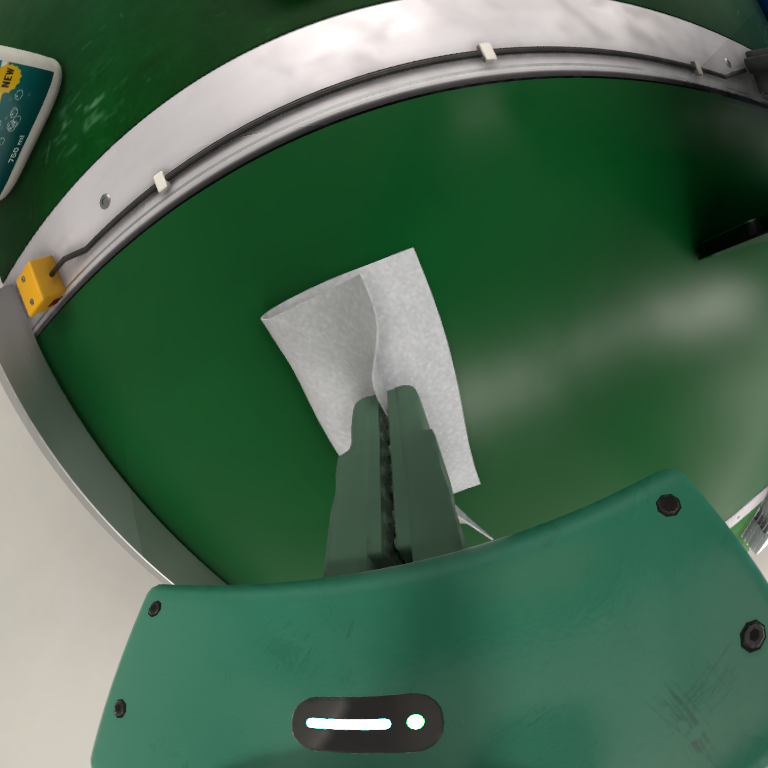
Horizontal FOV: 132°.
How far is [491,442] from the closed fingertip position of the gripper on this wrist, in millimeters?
79

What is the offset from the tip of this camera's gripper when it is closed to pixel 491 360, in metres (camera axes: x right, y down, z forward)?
(0.052, -0.016, 0.017)

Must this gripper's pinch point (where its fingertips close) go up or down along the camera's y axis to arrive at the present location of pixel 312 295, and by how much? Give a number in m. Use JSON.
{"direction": "up", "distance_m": 0.044}

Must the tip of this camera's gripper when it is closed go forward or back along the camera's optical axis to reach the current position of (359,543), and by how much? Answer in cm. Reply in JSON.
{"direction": "back", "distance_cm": 8.1}

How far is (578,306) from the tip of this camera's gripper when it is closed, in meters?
0.108

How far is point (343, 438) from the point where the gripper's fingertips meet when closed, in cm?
3.4

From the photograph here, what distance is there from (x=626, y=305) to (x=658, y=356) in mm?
50

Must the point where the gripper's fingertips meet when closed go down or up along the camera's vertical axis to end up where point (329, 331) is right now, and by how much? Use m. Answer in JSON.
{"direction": "up", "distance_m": 0.024}

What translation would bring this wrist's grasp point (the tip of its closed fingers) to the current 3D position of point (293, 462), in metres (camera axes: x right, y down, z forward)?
(-0.057, 0.043, 0.044)

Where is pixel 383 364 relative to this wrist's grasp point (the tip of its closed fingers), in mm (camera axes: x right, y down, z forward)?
(-3, -13, 16)

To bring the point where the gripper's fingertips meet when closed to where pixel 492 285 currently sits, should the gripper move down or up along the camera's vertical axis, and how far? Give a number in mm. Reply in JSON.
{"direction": "up", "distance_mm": 50}

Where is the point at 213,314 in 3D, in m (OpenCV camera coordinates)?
(-0.085, -0.035, 0.148)

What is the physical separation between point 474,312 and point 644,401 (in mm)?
143

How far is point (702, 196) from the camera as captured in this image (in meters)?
0.113

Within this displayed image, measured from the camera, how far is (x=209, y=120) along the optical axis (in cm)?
10.3

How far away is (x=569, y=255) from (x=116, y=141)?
0.793ft

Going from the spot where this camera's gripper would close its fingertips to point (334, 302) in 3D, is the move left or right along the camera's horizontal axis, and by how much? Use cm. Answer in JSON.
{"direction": "left", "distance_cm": 2.0}

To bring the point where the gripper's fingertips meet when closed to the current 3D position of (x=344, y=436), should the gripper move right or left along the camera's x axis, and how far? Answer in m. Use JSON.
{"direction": "left", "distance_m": 0.022}

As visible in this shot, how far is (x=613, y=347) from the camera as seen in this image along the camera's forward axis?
6.29 inches

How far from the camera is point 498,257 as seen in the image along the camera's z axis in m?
0.139
